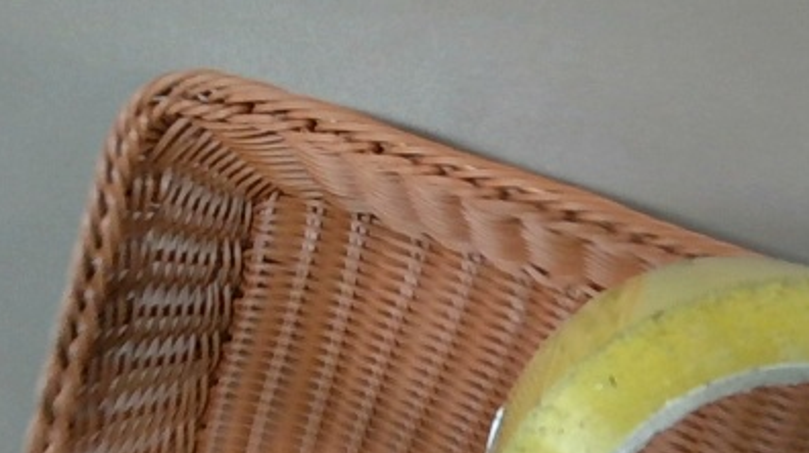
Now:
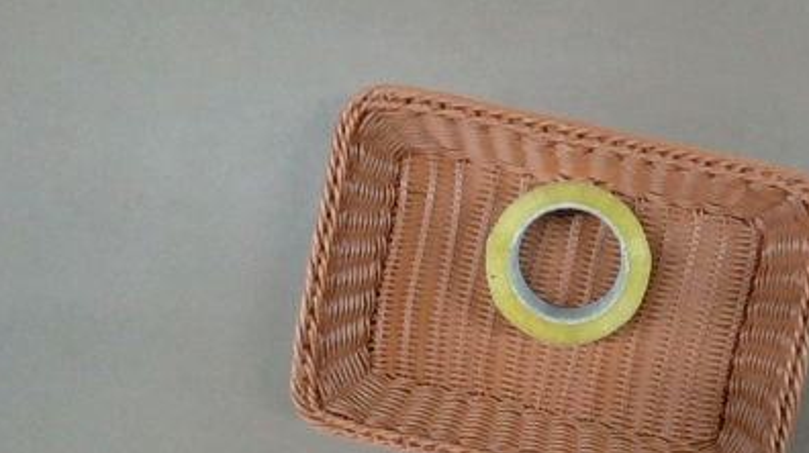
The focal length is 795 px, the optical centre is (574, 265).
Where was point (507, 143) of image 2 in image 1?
[435, 205]
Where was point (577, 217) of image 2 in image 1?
hidden
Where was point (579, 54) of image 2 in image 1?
[594, 47]
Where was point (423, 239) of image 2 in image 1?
[286, 343]
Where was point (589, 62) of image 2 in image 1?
[611, 64]
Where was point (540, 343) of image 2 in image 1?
out of view
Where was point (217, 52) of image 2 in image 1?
out of view
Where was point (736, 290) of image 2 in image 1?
out of view
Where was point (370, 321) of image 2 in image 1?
out of view
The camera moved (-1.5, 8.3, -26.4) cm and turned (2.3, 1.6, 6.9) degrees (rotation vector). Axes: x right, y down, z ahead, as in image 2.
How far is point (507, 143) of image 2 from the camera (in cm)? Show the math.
Match in image 1: (435, 205)
Lens distortion: small
Without the rotation = (435, 205) rotated by (-2.3, -1.6, -6.9) degrees = (408, 255)
Parallax in y = 255 - 143 = 112 px
Pixels from centre = 255 - 265 = -10 px
Depth = (focal length * move down - pixels from centre * move ahead) / parallax = (795 * 8.3 - (-10) * (-26.4)) / 112 = (6598.5 - 264) / 112 = 6334.5 / 112 = 56.6 cm
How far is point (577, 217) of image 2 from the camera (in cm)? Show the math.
Match in image 1: hidden, so can't triangulate
Depth: about 59.5 cm
